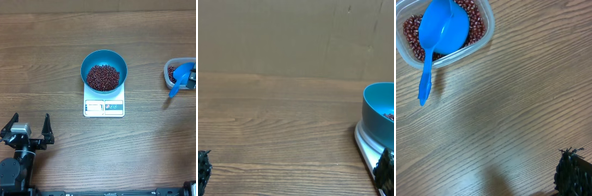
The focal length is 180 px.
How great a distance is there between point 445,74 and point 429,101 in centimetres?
6.3

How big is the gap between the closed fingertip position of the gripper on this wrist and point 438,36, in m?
0.21

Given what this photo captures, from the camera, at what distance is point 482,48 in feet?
1.16

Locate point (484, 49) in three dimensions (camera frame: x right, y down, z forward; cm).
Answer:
(-2.0, -9.7, 35.4)

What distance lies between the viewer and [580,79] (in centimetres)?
39.4

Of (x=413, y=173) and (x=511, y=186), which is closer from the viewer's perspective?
(x=413, y=173)

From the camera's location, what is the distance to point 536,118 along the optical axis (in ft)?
1.26

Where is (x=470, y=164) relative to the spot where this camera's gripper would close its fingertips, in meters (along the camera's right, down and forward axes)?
(-0.039, 0.106, 0.274)

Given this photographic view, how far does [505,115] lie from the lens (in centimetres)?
37.3

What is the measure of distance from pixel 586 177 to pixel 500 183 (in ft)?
1.11

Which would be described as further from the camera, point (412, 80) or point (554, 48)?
point (554, 48)

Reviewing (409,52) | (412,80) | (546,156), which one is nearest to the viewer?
(409,52)

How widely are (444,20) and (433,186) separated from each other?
0.33m

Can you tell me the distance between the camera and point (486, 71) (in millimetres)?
358

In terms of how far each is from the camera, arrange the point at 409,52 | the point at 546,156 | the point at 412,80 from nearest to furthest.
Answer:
the point at 409,52 → the point at 412,80 → the point at 546,156

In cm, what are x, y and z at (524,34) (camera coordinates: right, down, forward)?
(6.1, -13.0, 36.5)

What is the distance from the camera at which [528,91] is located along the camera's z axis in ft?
1.24

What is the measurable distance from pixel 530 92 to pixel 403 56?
9.82 inches

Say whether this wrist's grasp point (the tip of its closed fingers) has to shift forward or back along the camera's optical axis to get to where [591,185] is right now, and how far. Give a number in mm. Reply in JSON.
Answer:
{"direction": "back", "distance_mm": 18}

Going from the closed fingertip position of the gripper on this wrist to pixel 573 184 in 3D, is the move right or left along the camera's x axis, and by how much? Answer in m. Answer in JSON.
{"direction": "right", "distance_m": 0.048}

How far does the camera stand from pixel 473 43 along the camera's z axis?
0.29 metres

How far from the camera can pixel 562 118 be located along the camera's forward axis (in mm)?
394

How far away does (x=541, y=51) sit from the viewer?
37.4 cm

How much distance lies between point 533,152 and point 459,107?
0.19m

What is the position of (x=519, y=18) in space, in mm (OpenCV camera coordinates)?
(51, -160, 361)

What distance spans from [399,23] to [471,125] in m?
0.23
